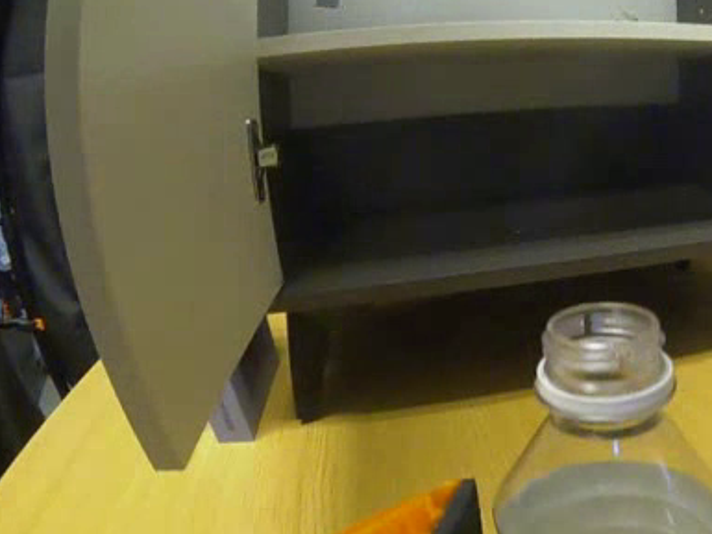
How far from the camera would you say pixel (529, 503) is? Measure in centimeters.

About 12.4 cm from the camera.

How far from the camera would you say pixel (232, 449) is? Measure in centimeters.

About 48.5 cm from the camera.

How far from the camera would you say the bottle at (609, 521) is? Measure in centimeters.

About 11.2 cm from the camera.

